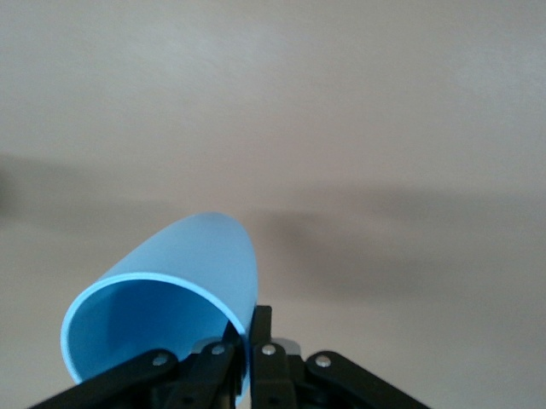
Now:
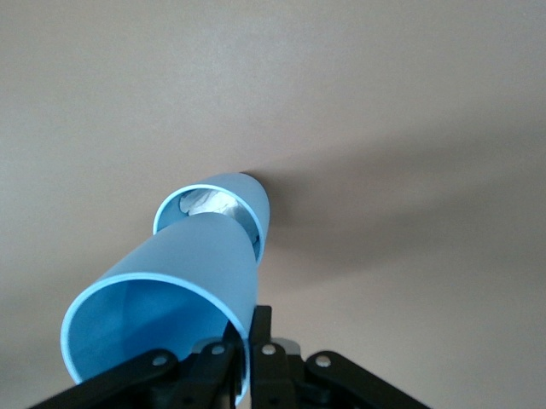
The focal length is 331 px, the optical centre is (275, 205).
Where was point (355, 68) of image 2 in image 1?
[55, 106]
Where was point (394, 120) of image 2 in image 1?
[79, 159]
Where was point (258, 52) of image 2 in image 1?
out of view
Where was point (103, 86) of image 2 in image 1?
out of view
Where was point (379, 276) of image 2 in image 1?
[50, 279]
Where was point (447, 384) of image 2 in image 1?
hidden
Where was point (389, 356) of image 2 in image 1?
[49, 347]
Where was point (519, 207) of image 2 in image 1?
hidden
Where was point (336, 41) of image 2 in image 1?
[43, 78]
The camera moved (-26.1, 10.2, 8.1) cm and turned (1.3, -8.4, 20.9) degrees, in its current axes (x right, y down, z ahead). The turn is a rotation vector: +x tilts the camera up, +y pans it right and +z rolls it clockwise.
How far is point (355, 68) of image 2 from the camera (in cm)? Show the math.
Match in image 1: (55, 106)
Lens distortion: small
Corrected for the turn = (55, 106) rotated by (-1.3, 8.4, -20.9) degrees = (102, 191)
Shift in x = 102 - 355 = -253 px
Pixels from centre = 102 - 275 = -173 px
Depth = (focal length * move right - pixels from centre * move ahead) / shift = (331 * (-26.1) - (-173) * 8.1) / (-253) = (-8639.1 - (-1401.3)) / (-253) = -7237.8 / (-253) = 28.6 cm
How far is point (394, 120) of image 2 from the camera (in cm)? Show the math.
Match in image 1: (79, 159)
Lens distortion: small
Corrected for the turn = (79, 159) rotated by (-1.3, 8.4, -20.9) degrees = (137, 229)
Shift in x = 137 - 394 = -257 px
Pixels from centre = 137 - 275 = -138 px
Depth = (focal length * move right - pixels from centre * move ahead) / shift = (331 * (-26.1) - (-138) * 8.1) / (-257) = (-8639.1 - (-1117.8)) / (-257) = -7521.3 / (-257) = 29.3 cm
